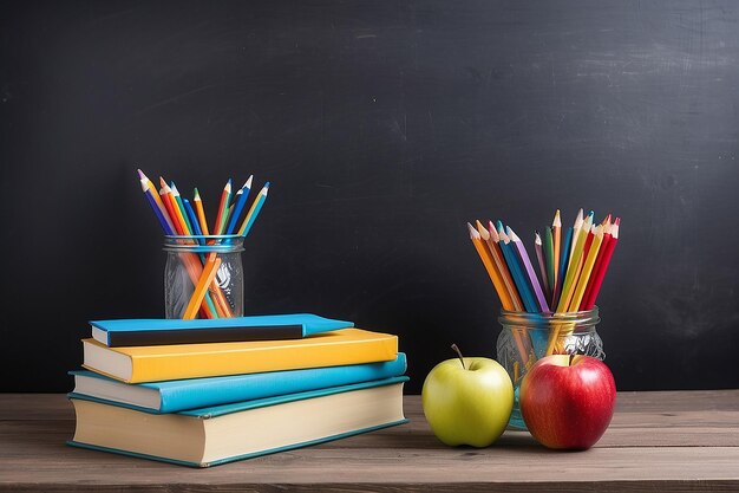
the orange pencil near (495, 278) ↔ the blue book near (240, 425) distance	27 cm
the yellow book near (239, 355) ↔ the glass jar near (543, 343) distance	27 cm
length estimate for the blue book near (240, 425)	26 cm
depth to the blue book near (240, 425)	110 cm
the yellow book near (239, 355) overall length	25 cm
